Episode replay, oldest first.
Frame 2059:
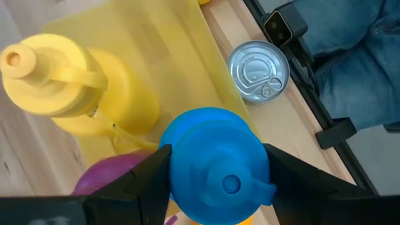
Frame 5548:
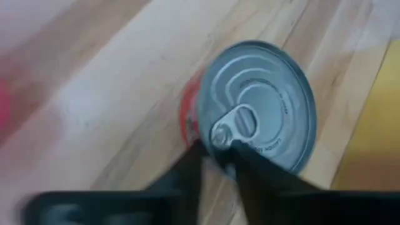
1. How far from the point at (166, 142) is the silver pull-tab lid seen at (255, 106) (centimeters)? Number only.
5.5
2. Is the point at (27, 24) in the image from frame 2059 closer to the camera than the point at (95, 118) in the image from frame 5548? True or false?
false
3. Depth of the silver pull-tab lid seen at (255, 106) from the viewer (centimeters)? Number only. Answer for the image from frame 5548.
11.1
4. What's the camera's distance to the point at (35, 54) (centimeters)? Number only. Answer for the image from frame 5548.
9.7
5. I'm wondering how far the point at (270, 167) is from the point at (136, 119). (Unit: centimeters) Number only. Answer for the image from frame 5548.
7.5
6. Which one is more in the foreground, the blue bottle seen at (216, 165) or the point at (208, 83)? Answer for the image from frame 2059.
blue bottle seen at (216, 165)
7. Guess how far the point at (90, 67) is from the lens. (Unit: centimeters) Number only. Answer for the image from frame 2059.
11.4
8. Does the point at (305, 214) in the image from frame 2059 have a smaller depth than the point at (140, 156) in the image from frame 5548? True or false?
true
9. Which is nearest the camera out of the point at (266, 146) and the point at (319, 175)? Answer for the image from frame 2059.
point at (319, 175)
